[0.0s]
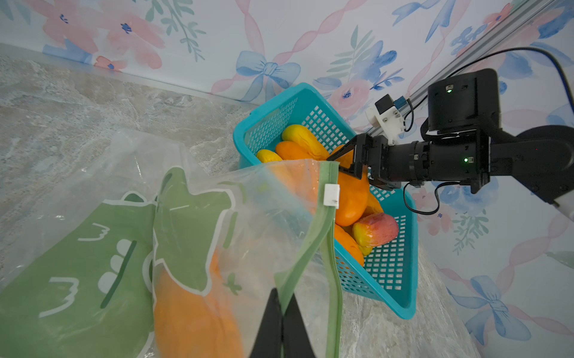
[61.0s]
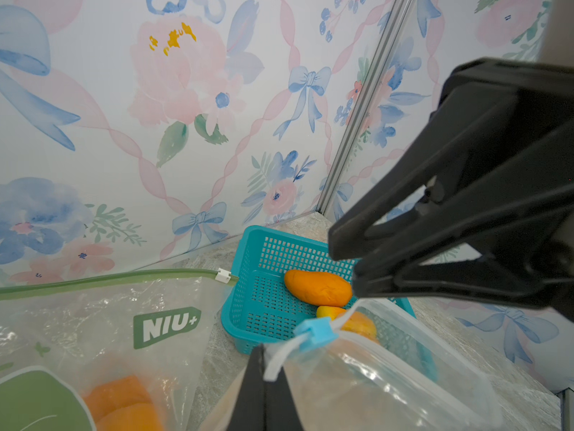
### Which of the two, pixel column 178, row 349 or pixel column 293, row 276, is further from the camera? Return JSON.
{"value": "pixel column 293, row 276"}

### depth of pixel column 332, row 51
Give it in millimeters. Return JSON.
{"value_mm": 595}

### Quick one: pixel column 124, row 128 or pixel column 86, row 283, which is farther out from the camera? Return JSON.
{"value": "pixel column 124, row 128"}

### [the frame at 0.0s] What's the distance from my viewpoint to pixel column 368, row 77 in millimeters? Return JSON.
{"value_mm": 533}

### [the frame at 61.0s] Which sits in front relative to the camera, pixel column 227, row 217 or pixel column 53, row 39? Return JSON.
{"value": "pixel column 53, row 39"}

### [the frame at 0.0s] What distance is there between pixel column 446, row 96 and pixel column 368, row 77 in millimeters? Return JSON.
{"value_mm": 328}

